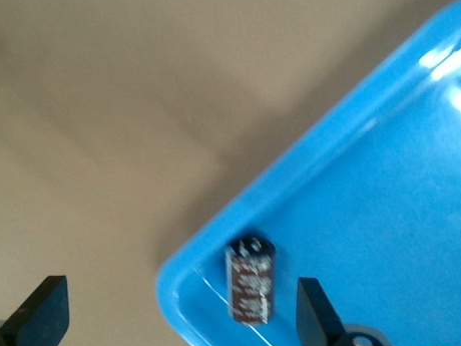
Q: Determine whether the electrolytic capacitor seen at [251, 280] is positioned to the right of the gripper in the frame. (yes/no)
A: Yes
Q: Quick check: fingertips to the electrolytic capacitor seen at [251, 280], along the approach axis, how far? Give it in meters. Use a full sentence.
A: Measured along the approach axis, the fingertips are short of the electrolytic capacitor seen at [251, 280] by 0.061 meters.
